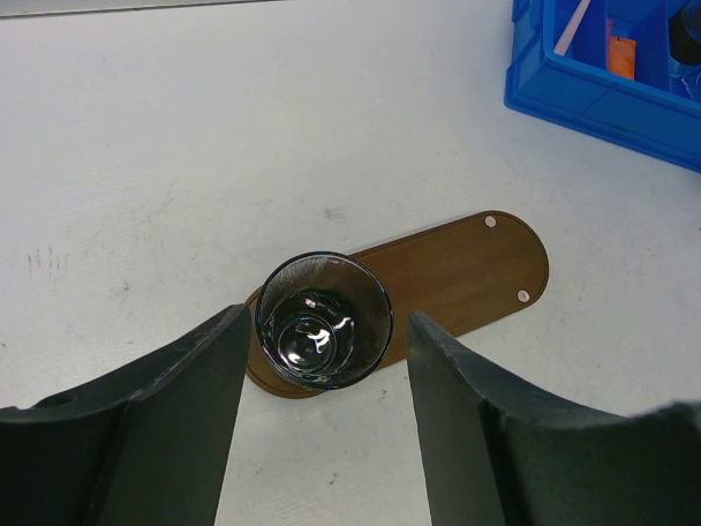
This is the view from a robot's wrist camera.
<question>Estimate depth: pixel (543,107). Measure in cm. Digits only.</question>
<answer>52.1</answer>
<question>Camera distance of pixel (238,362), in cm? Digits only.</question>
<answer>13.7</answer>
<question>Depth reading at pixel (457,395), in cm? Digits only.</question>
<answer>8.5</answer>
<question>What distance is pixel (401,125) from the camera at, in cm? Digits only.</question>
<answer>48.8</answer>
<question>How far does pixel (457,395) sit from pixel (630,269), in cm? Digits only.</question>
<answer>50.7</answer>
